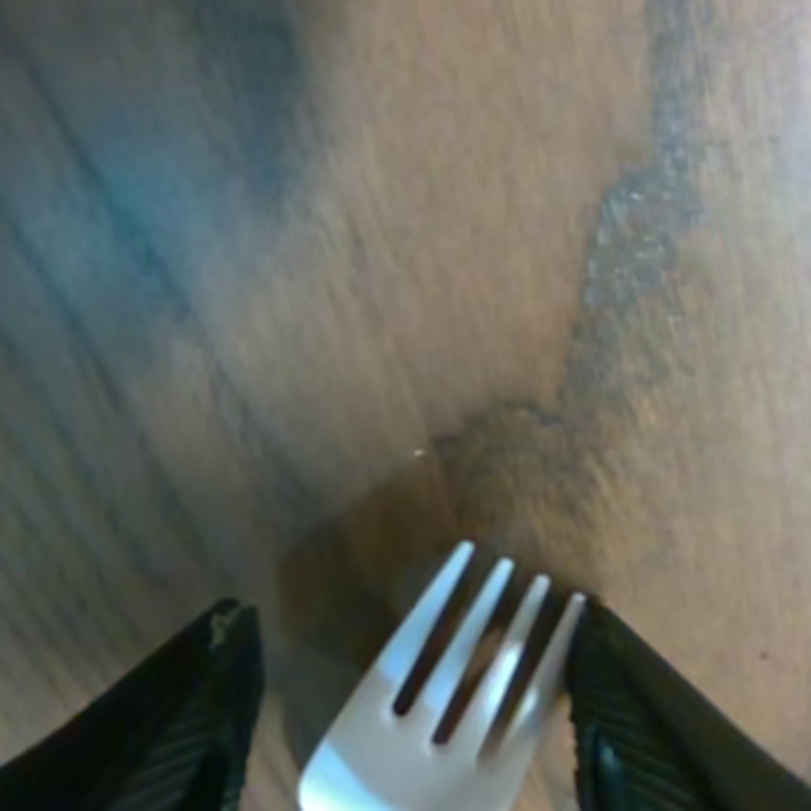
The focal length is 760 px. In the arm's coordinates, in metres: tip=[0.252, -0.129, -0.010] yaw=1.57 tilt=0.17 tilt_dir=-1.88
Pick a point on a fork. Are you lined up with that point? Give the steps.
Fork: pixel (381, 765)
Going straight down, the gripper lands at: (406, 666)
Offset right in the picture ≈ -0.001 m
Offset up in the picture ≈ -0.004 m
Picture right, in the arm's axes = (cos(yaw), sin(yaw)) = (cos(1.57), sin(1.57)) = (0.001, 1.000)
Picture up, in the arm's axes = (-sin(yaw), cos(yaw)) = (-1.000, 0.001)
Move = offset right × picture right + offset up × picture up = -0.001 × (0.001, 1.000) + (-0.004) × (-1.000, 0.001) = (0.004, -0.001) m
New position = tip + move = (0.252, -0.129) + (0.004, -0.001) = (0.256, -0.130) m
Distance to move = √(0.004² + (-0.001)²) = 0.004 m
Lined up (within 0.02 m)? 0.004 < 0.02, so yes
